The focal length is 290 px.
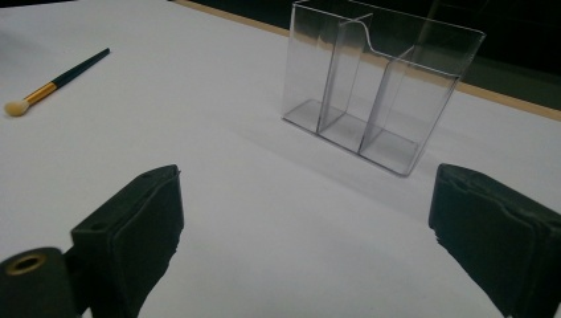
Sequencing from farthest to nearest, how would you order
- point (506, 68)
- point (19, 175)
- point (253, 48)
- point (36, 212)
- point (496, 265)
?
1. point (506, 68)
2. point (253, 48)
3. point (19, 175)
4. point (36, 212)
5. point (496, 265)

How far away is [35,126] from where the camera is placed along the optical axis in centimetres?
23.2

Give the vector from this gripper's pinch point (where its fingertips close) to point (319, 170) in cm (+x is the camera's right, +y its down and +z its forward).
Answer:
(2.3, 0.0, 11.3)

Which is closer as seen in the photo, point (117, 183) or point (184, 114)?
point (117, 183)

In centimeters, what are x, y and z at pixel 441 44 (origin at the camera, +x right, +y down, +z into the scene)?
(12.4, -8.8, 21.8)

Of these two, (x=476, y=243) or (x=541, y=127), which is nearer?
(x=476, y=243)

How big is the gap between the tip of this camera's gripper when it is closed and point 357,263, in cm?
8.3

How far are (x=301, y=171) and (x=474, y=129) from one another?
8.17 inches

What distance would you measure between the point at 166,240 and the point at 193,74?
0.944 ft

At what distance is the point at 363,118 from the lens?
0.730 feet

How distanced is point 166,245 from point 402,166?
0.192m

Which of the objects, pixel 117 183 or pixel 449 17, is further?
pixel 449 17

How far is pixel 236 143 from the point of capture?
0.240m

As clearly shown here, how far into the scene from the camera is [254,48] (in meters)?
0.420

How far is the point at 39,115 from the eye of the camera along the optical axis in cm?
24.3

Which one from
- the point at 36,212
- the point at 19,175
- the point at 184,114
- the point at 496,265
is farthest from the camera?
the point at 184,114

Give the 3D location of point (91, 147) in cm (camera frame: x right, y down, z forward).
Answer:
(-14.4, -0.9, 21.9)

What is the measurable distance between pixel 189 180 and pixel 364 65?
0.483 ft

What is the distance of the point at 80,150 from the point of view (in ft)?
0.707

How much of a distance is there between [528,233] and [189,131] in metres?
0.231

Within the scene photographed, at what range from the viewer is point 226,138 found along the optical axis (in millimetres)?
246

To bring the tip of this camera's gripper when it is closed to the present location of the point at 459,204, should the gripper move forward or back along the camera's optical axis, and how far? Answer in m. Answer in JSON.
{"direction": "back", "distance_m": 0.032}

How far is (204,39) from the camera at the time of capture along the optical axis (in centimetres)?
42.8

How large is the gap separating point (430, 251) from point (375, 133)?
0.092 metres

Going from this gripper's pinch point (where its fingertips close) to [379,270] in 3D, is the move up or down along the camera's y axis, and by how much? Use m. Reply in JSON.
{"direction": "down", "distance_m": 0.055}

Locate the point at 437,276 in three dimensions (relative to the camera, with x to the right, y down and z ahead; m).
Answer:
(0.091, 0.067, 0.164)

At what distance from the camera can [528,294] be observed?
0.060 metres
